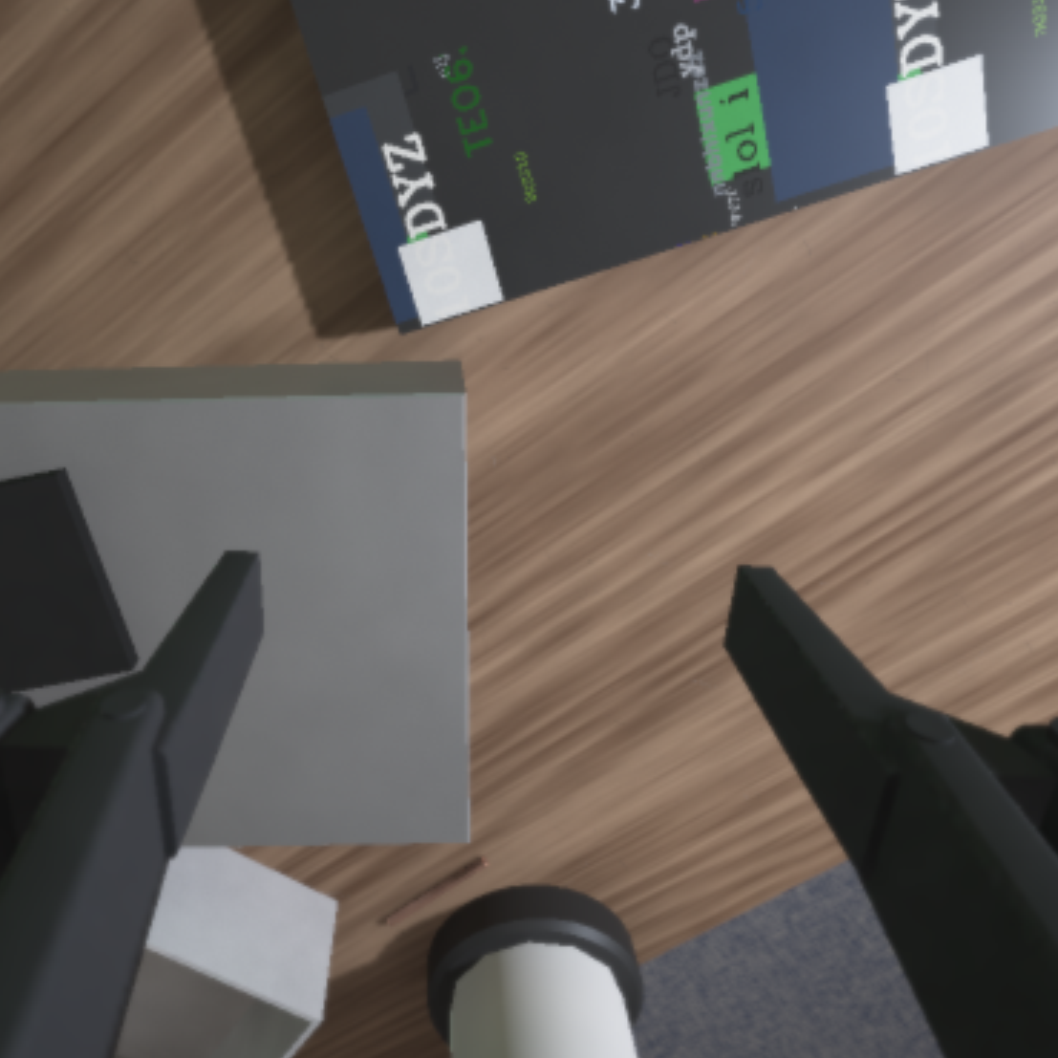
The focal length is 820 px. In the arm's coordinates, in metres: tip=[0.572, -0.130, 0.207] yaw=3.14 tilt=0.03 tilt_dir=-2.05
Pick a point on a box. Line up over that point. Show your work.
Box: pixel (159, 497)
Spot straight below the gripper: (462, 385)
Error right in the picture ≈ -0.087 m
Error up in the picture ≈ -0.024 m
Picture right, in the arm's axes = (cos(yaw), sin(yaw)) = (cos(3.14), sin(3.14)) = (-1.000, 0.002)
Picture up, in the arm's axes = (-sin(yaw), cos(yaw)) = (-0.002, -1.000)
Move = error right * picture right + error up * picture up = -0.087 * (-1.000, 0.002) + (-0.024) * (-0.002, -1.000) = (0.087, 0.024) m
New position = tip + move = (0.572, -0.130) + (0.087, 0.024) = (0.659, -0.106) m
Distance to move = sqrt(0.087^2 + 0.024^2) = 0.090 m
Lined up before the move (within 0.02 m)? 0.090 >= 0.02, so no
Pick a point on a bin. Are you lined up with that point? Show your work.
Bin: pixel (190, 1019)
Spot straight below the gripper: (462, 385)
Error right in the picture ≈ -0.110 m
Error up in the picture ≈ -0.289 m
Picture right, in the arm's axes = (cos(yaw), sin(yaw)) = (cos(3.14), sin(3.14)) = (-1.000, 0.002)
Picture up, in the arm's axes = (-sin(yaw), cos(yaw)) = (-0.002, -1.000)
Move = error right * picture right + error up * picture up = -0.110 * (-1.000, 0.002) + (-0.289) * (-0.002, -1.000) = (0.111, 0.289) m
New position = tip + move = (0.572, -0.130) + (0.111, 0.289) = (0.683, 0.159) m
Distance to move = sqrt(0.111^2 + 0.289^2) = 0.310 m
Lined up (within 0.02 m)? 0.310 >= 0.02, so no
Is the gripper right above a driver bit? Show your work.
Driver bit: pixel (437, 890)
Spot straight below the gripper: (462, 385)
Error right in the picture ≈ -0.003 m
Error up in the picture ≈ -0.211 m
Picture right, in the arm's axes = (cos(yaw), sin(yaw)) = (cos(3.14), sin(3.14)) = (-1.000, 0.002)
Picture up, in the arm's axes = (-sin(yaw), cos(yaw)) = (-0.002, -1.000)
Move = error right * picture right + error up * picture up = -0.003 * (-1.000, 0.002) + (-0.211) * (-0.002, -1.000) = (0.003, 0.211) m
New position = tip + move = (0.572, -0.130) + (0.003, 0.211) = (0.575, 0.081) m
Distance to move = sqrt(0.003^2 + 0.211^2) = 0.211 m
Lined up (within 0.02 m)? 0.211 >= 0.02, so no
